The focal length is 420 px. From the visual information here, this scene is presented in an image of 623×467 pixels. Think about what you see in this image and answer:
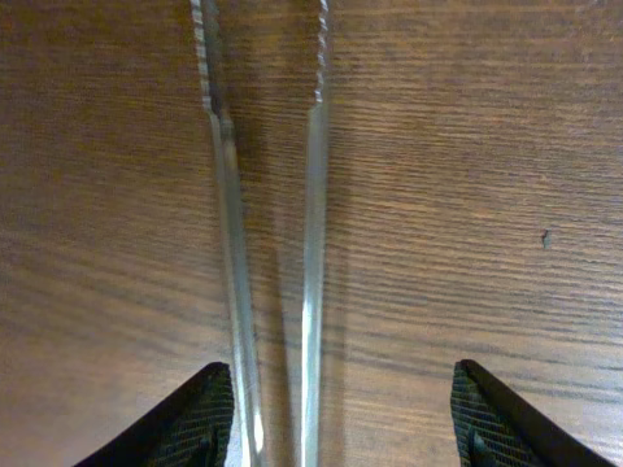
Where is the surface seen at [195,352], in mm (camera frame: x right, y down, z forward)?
(-46, 47, 171)

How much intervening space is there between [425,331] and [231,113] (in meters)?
0.102

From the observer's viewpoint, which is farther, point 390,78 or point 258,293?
point 258,293

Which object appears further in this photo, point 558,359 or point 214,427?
point 558,359

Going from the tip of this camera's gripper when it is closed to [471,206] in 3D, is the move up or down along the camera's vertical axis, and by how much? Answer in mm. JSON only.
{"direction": "up", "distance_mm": 42}

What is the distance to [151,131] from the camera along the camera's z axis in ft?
0.528

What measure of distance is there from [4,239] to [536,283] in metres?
0.212

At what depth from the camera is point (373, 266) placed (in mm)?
145

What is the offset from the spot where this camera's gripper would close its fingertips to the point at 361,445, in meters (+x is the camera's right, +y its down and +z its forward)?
(0.012, 0.046, 0.063)

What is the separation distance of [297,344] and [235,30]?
113 millimetres

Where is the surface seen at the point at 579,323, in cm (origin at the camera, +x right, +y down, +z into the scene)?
(8.6, 2.9, 12.8)

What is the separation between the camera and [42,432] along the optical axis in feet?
0.664

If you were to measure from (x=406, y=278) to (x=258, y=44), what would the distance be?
0.094 meters

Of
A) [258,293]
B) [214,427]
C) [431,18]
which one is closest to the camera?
[214,427]

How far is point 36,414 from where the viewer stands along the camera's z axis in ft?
0.660

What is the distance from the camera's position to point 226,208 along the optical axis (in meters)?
0.157

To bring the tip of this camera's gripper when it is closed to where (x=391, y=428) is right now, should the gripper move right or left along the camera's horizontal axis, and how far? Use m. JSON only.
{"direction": "right", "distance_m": 0.023}

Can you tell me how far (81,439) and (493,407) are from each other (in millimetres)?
196

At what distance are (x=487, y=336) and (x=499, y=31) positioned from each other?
3.81 inches

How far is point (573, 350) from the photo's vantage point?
130 millimetres

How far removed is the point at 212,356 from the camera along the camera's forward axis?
0.554ft

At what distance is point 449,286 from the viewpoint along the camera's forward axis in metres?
0.138

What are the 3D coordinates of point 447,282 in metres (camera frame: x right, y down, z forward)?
(0.046, 0.016, 0.138)

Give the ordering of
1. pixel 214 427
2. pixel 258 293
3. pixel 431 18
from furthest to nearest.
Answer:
pixel 258 293 > pixel 431 18 > pixel 214 427

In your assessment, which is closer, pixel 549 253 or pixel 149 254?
pixel 549 253

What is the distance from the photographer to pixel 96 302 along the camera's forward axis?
181 millimetres

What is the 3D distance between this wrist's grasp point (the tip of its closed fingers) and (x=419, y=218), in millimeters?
65
